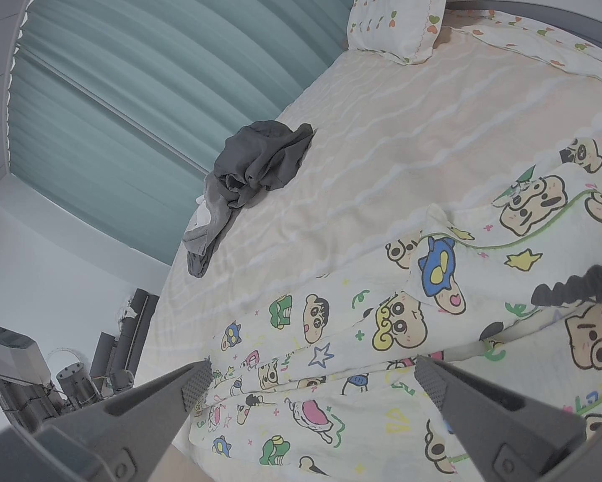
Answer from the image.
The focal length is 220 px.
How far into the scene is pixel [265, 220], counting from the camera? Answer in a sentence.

Pixel [265, 220] sits 18.7 inches from the camera.

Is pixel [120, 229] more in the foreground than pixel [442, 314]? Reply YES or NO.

NO

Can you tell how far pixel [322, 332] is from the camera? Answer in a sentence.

The z-distance from the camera to pixel [322, 332] is 8.1 inches.

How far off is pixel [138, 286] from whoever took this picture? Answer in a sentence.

In camera coordinates, pixel [138, 286] has a depth of 87.0 inches.

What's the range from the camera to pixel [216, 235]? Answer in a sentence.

Along the camera's viewing axis, pixel [216, 235] is 26.1 inches out.

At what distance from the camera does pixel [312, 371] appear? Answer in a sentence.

The distance between the lens and pixel [312, 371] is 7.1 inches.

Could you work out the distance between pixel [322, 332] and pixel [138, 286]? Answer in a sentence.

distance from pixel [322, 332] to pixel [138, 286] is roughly 112.0 inches

